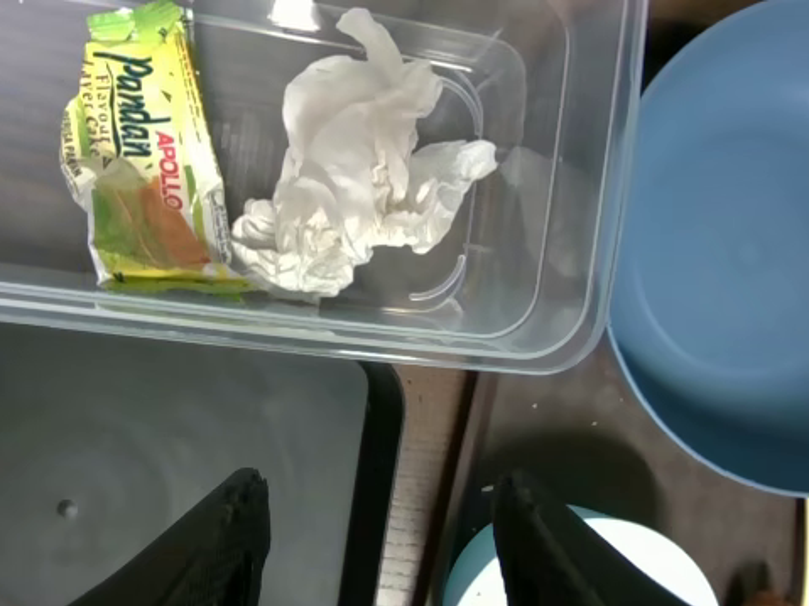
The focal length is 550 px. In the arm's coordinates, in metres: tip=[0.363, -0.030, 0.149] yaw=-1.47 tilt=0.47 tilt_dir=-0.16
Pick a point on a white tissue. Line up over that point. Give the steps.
White tissue: pixel (369, 194)
Spot straight below the gripper: (332, 376)
Offset right in the picture ≈ 0.010 m
Offset up in the picture ≈ 0.073 m
Picture right, in the arm's axes = (cos(yaw), sin(yaw)) = (cos(-1.47), sin(-1.47)) = (0.101, -0.995)
Picture up, in the arm's axes = (-sin(yaw), cos(yaw)) = (0.995, 0.101)
Move = offset right * picture right + offset up * picture up = 0.010 * (0.101, -0.995) + 0.073 * (0.995, 0.101) = (0.074, -0.003) m
Target = tip + move = (0.363, -0.030) + (0.074, -0.003) = (0.437, -0.033) m
Length of the move = sqrt(0.074^2 + (-0.003)^2) = 0.074 m
Lined up before the move (within 0.02 m)? 0.074 >= 0.02, so no
